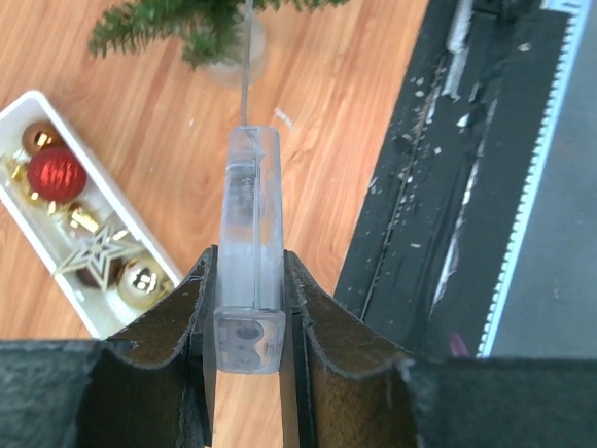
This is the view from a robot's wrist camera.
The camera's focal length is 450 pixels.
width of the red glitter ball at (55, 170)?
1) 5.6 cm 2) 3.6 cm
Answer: 1) 5.6 cm
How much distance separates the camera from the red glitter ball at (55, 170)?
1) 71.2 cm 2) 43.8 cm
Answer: 2) 43.8 cm
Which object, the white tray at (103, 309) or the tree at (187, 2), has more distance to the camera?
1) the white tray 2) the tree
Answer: 1) the white tray
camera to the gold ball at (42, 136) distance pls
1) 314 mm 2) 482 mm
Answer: 2) 482 mm
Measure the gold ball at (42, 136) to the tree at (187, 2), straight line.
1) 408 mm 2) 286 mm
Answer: 2) 286 mm
